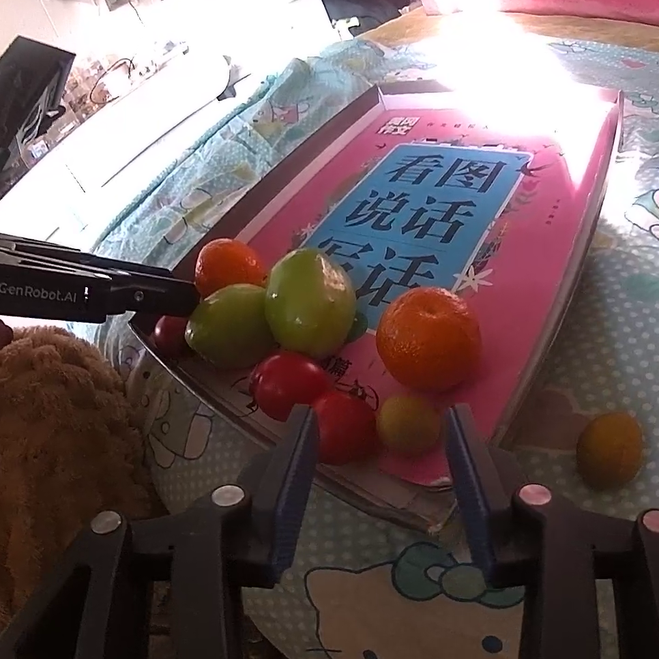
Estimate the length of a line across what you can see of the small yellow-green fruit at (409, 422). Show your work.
True size ≈ 2.4 cm
Endpoints: (409, 393), (409, 457)
Size in the image = 457 − 393 = 64 px
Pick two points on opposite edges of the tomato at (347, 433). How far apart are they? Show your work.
True size ≈ 2.7 cm
Endpoints: (340, 391), (352, 462)
Size in the image = √((352 − 340)² + (462 − 391)²) = 72 px
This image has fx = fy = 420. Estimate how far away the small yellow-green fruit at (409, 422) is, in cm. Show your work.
Distance from the camera = focal length × true size / size in the image = 420 × 2.4 / 64 = 15.8 cm
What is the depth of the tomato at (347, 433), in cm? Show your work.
Distance from the camera = focal length × true size / size in the image = 420 × 2.7 / 72 = 15.8 cm
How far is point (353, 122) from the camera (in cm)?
34.2
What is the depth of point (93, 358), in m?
0.227
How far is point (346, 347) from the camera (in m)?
0.199
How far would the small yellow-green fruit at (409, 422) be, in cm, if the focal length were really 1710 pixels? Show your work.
Distance from the camera = focal length × true size / size in the image = 1710 × 2.4 / 64 = 64.1 cm
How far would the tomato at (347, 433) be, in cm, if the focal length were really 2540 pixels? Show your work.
Distance from the camera = focal length × true size / size in the image = 2540 × 2.7 / 72 = 95.2 cm
